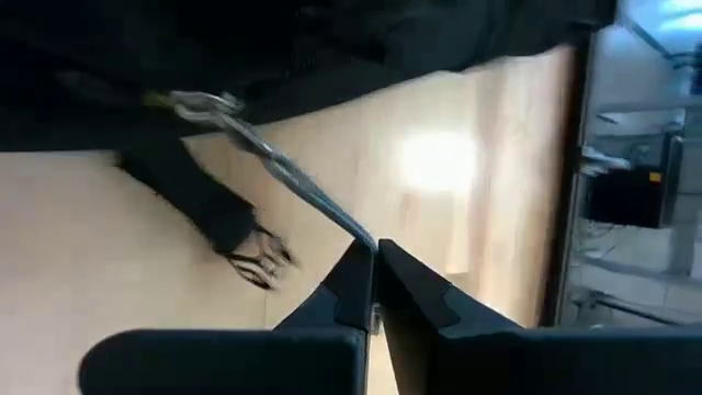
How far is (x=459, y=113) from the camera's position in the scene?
26.6 cm

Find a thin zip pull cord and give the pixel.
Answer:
(279,170)

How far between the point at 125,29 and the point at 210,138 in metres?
0.052

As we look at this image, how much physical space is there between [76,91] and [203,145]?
50 mm

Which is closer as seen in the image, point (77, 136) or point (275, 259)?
point (77, 136)

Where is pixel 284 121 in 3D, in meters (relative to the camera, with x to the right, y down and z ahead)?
(-0.035, -0.041, 0.188)

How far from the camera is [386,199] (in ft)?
0.767

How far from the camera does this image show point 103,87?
13.7 centimetres

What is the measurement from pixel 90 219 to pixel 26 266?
0.025 meters

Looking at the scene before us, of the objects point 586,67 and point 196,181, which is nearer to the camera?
point 196,181

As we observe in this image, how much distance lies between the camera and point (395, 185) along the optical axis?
23.7cm

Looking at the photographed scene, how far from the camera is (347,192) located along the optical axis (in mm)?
214

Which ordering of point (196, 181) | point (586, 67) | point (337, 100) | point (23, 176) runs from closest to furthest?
point (23, 176), point (196, 181), point (337, 100), point (586, 67)

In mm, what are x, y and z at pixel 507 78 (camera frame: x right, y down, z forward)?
(131, -101, 298)

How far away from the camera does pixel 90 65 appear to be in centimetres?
13.3

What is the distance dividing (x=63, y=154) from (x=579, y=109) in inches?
17.18

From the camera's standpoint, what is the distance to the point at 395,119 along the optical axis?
0.230 meters

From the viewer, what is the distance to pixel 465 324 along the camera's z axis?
0.194 feet
